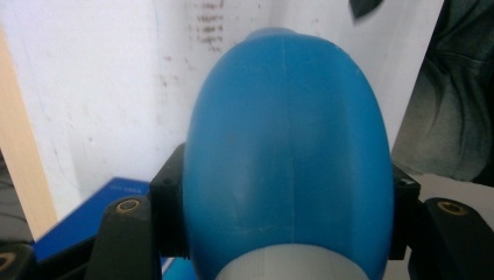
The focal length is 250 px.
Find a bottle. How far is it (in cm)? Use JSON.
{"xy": [286, 158], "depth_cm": 6.5}
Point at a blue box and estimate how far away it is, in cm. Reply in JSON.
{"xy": [96, 210], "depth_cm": 31.5}
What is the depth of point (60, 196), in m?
0.417
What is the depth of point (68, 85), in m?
0.335
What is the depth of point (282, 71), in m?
0.071
